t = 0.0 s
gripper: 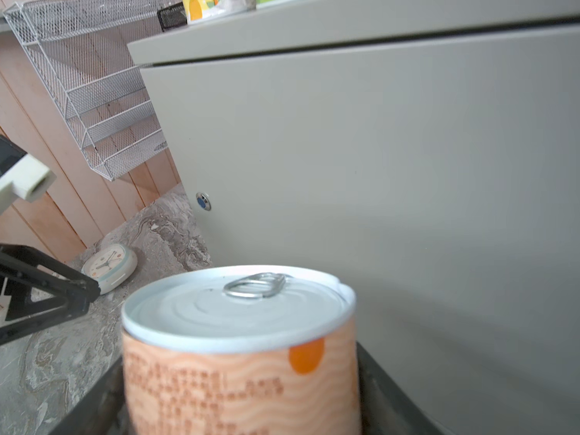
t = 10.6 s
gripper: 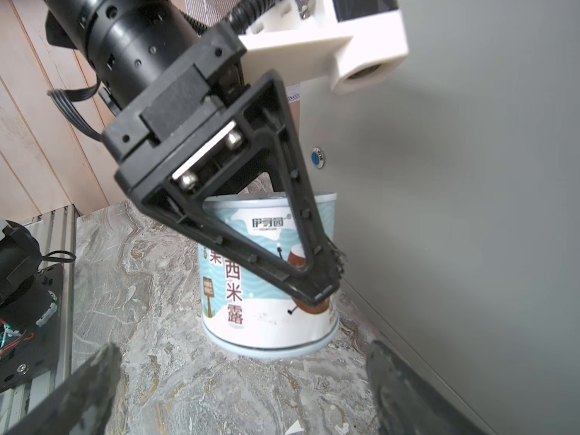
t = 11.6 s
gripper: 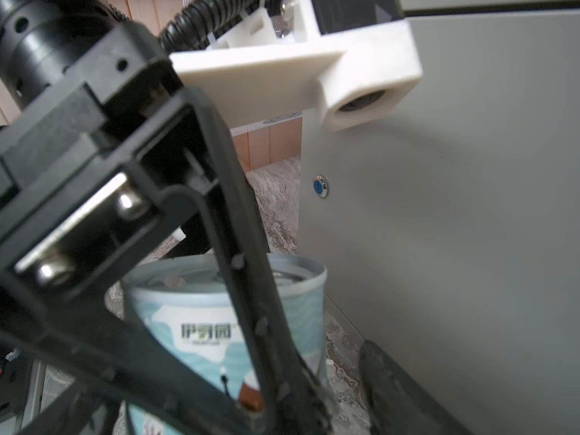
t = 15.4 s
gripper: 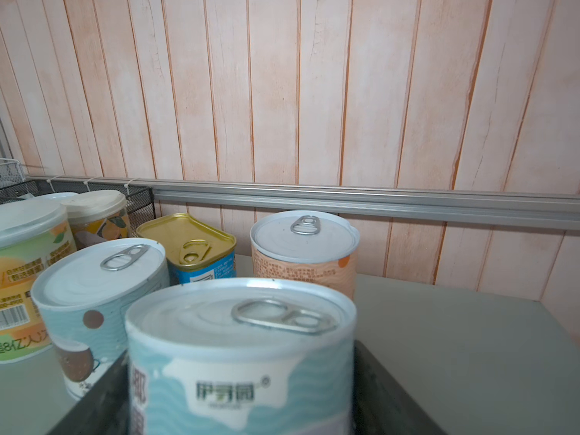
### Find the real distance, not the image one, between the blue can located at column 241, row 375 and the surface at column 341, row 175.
38.1 cm

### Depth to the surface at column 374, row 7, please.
33.9 cm

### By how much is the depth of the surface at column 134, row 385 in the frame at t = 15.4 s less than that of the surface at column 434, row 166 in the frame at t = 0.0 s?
8.9 cm

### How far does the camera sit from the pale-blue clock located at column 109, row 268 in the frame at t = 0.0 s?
44.6 cm

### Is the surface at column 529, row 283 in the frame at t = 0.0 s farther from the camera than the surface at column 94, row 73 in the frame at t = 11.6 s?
yes

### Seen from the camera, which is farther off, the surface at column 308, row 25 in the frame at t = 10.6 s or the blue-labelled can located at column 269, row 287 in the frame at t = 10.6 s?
the surface at column 308, row 25 in the frame at t = 10.6 s

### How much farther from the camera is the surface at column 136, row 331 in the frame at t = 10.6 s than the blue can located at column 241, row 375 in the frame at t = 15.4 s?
28.7 cm

